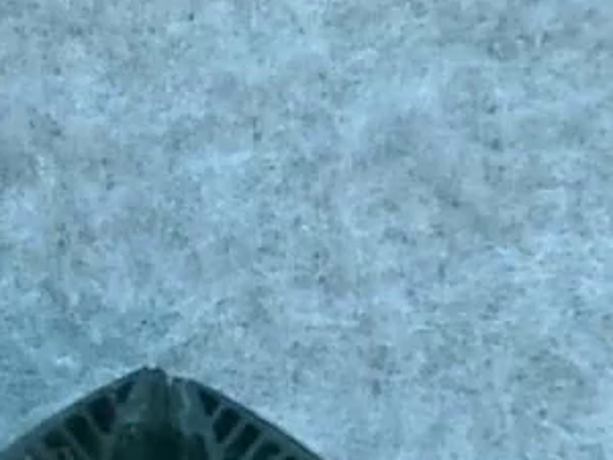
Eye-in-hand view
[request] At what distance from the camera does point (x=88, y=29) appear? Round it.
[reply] 15 centimetres
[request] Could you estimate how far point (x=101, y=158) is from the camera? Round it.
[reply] 14 centimetres
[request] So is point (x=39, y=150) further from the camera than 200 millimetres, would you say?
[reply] no
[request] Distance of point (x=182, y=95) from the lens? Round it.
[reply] 15 centimetres
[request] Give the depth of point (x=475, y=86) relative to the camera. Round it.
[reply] 15 centimetres
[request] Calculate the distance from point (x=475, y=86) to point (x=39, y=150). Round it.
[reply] 7 centimetres
